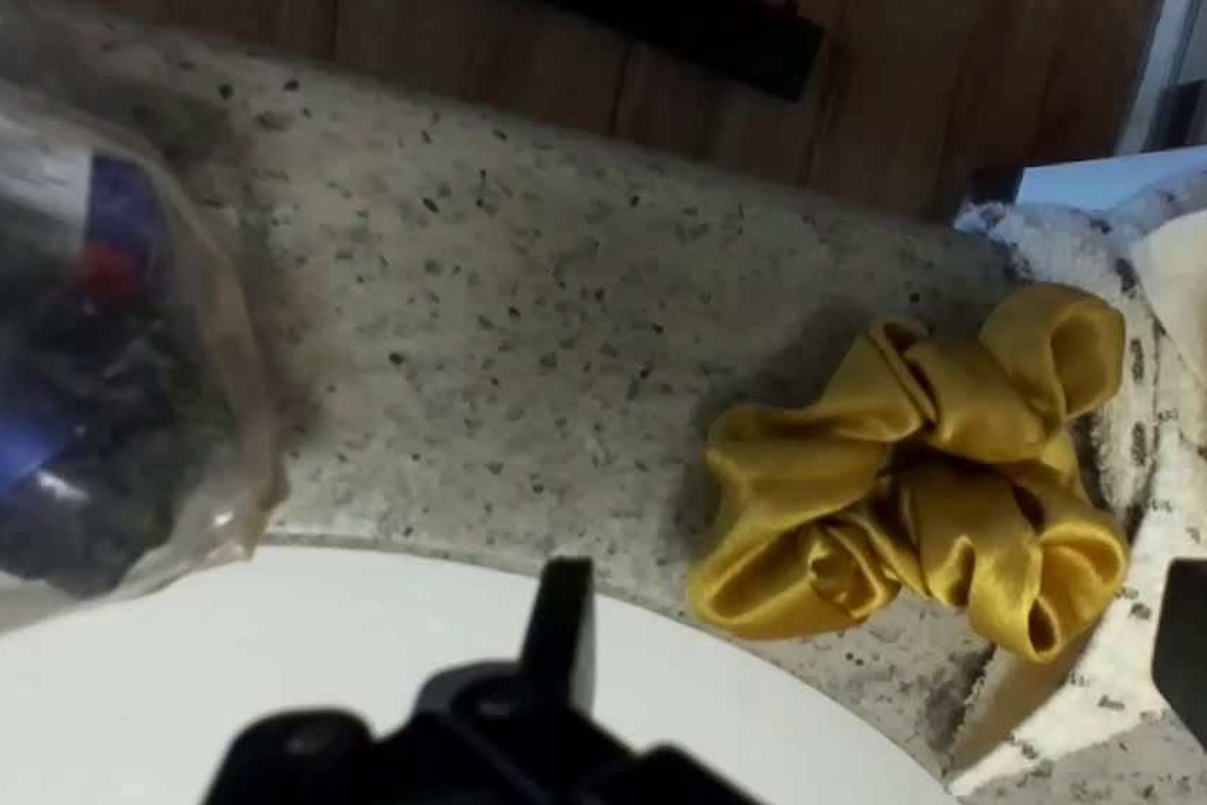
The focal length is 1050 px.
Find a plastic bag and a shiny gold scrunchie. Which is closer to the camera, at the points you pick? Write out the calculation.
Plastic bag: pixel (19, 463), depth ≈ 16.5 cm
Shiny gold scrunchie: pixel (906, 484), depth ≈ 23.2 cm
Compare the depths: 16.5 < 23.2
Answer: plastic bag
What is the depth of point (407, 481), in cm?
22.9
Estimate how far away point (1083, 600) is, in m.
0.22
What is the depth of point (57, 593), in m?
0.17
